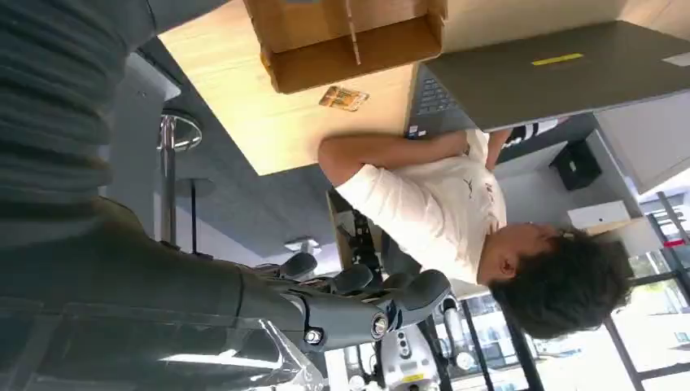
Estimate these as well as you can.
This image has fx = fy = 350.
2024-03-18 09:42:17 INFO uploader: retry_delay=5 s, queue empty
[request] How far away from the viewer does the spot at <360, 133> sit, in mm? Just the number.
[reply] 761
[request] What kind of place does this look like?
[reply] An office or lab workspace
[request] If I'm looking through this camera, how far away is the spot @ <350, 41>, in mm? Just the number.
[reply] 416
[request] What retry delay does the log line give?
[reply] The retry delay is 5 s.
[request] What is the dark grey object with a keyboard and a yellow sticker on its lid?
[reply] A laptop
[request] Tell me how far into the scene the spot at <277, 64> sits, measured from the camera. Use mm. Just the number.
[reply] 413
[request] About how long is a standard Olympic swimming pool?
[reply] 50 metres
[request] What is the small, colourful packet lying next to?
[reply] It is lying on the table next to an open brown box.
